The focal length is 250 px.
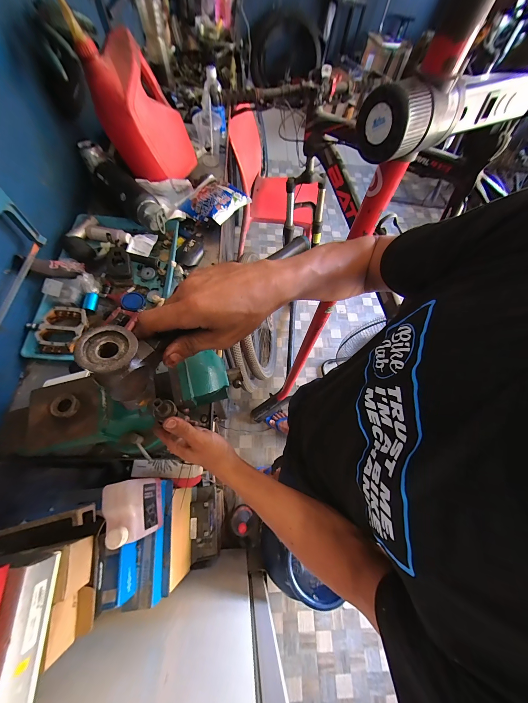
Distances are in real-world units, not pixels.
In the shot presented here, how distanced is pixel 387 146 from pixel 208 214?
1.968 feet

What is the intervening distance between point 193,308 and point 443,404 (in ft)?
0.70

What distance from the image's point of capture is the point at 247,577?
0.84m

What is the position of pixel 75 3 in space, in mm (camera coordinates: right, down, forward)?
(-567, -1048, 752)

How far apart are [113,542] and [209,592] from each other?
0.43 metres

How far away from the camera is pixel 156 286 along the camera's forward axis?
0.70 m

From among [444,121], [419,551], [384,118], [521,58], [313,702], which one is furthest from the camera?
[313,702]

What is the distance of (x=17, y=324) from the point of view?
0.56 metres

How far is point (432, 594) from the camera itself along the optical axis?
0.18 meters

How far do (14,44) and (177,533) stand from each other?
1.35 metres

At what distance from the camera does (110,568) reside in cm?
57.2

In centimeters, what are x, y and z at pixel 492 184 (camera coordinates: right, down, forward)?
(43.5, -31.8, 47.5)

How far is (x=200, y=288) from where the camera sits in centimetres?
23.1

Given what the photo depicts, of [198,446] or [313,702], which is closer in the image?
[198,446]

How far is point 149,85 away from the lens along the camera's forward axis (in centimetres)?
72.1

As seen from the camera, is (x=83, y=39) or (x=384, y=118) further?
(x=83, y=39)

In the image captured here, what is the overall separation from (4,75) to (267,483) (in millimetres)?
984

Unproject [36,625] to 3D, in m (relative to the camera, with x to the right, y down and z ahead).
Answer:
(-0.335, 0.403, 0.367)

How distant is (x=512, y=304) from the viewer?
17.0 cm

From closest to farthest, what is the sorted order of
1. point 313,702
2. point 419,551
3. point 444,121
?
1. point 419,551
2. point 444,121
3. point 313,702

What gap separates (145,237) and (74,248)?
18.3 centimetres

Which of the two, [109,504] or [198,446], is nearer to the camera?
[198,446]

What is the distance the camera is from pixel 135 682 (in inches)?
17.61
